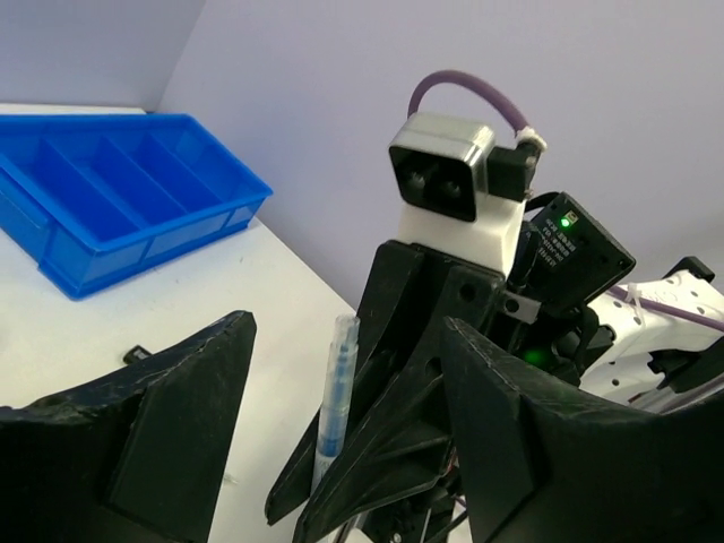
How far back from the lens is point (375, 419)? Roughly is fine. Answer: Somewhere near 0.17 m.
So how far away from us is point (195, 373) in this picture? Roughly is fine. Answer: 0.10 m, roughly.
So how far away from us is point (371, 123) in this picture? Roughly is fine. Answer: 0.73 m from the camera.
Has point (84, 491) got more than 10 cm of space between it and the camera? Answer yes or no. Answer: No
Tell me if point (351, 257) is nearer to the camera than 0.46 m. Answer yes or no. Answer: No
